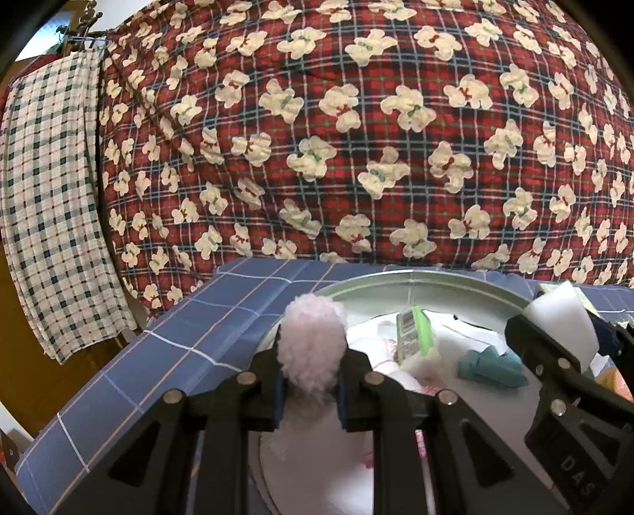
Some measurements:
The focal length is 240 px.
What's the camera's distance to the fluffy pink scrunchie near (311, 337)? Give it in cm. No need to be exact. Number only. 9
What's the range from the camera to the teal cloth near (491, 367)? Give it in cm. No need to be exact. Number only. 15
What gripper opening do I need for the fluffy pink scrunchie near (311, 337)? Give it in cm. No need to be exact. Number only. 3
